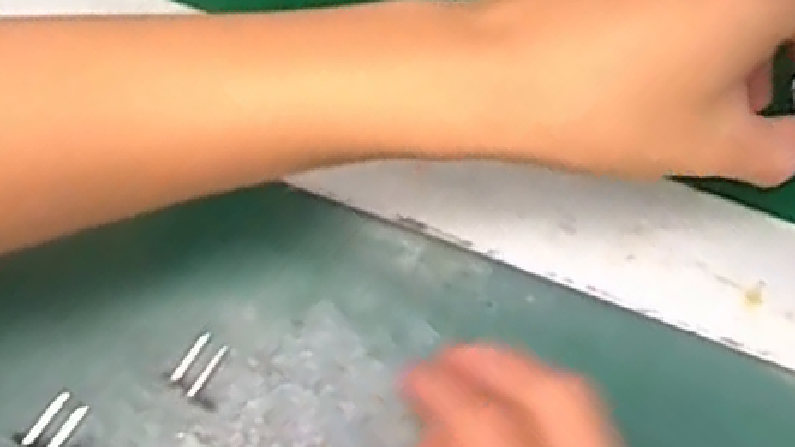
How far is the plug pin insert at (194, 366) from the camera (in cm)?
36.1
